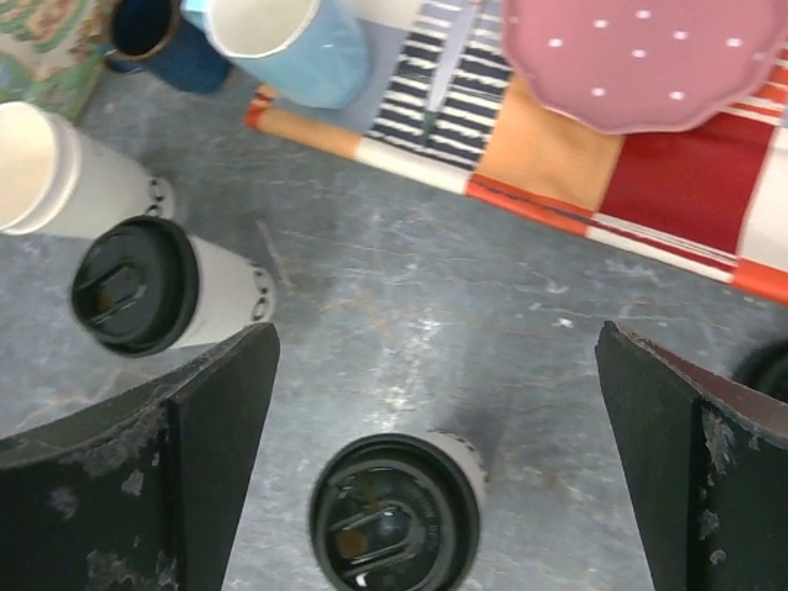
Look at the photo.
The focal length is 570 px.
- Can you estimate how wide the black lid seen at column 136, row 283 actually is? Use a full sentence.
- The black lid seen at column 136, row 283 is approximately 8.2 cm in width.
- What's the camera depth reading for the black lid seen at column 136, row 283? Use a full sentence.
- As far as I can tell, the black lid seen at column 136, row 283 is 33.7 cm from the camera.
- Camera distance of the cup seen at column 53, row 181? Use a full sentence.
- Along the camera's viewing axis, the cup seen at column 53, row 181 is 36.5 cm out.
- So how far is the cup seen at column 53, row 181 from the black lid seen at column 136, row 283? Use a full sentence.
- The segment joining the cup seen at column 53, row 181 and the black lid seen at column 136, row 283 has a length of 9.9 cm.
